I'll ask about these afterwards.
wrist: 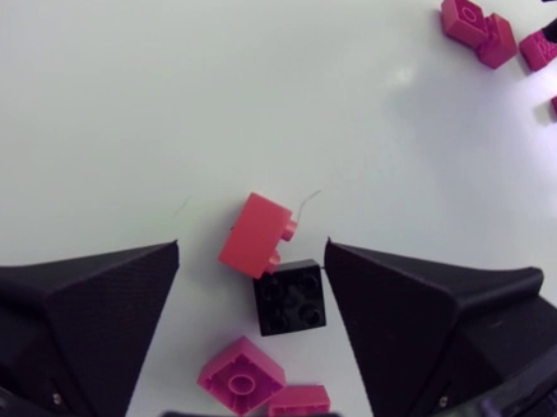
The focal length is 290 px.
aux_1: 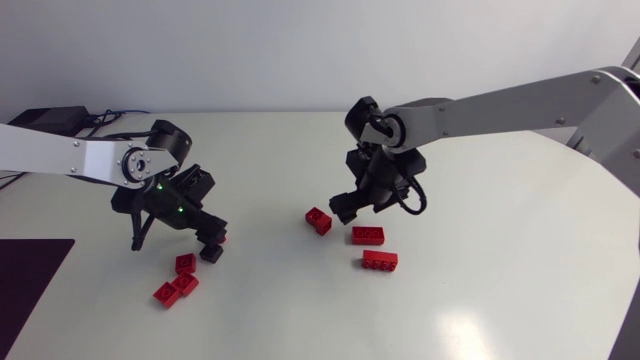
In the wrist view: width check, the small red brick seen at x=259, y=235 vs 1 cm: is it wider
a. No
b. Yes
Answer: b
